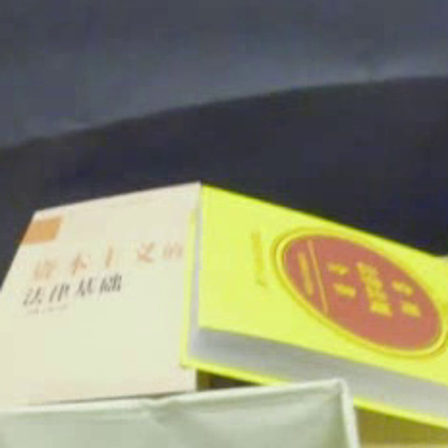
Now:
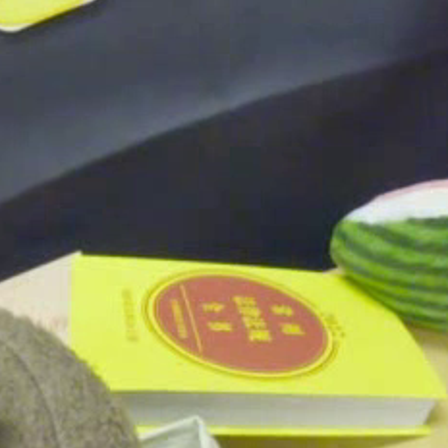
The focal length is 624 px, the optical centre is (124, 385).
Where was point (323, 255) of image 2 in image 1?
[444, 244]
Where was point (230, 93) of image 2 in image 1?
[387, 63]
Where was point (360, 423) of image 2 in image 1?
out of view
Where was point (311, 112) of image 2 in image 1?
out of view
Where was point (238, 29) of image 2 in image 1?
[409, 4]
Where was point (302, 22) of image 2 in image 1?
out of view
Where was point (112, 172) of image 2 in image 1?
[251, 115]
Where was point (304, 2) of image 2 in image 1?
out of view
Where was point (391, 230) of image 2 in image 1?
out of view
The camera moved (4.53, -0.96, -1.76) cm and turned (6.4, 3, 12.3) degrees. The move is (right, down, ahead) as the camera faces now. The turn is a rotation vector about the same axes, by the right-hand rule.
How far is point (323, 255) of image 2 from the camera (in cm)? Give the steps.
Same point in image 1: (444, 244)
Lens distortion: too large to triangulate
Depth ~ 66.4 cm
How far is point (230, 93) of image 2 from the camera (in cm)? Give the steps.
Same point in image 1: (387, 63)
Lens distortion: too large to triangulate
Depth ~ 54.6 cm
